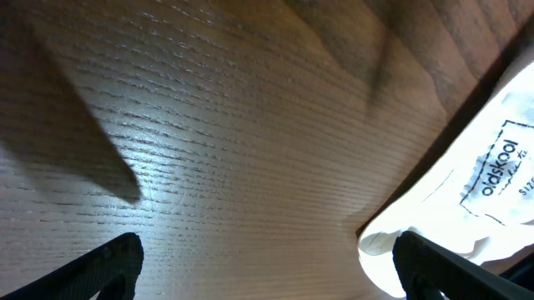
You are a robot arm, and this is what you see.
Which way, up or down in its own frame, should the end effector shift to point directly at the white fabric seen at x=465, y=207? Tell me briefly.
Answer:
Shift down.
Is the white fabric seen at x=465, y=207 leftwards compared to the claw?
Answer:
No
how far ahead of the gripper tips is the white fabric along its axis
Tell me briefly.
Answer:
6.0 centimetres in the pointing direction.
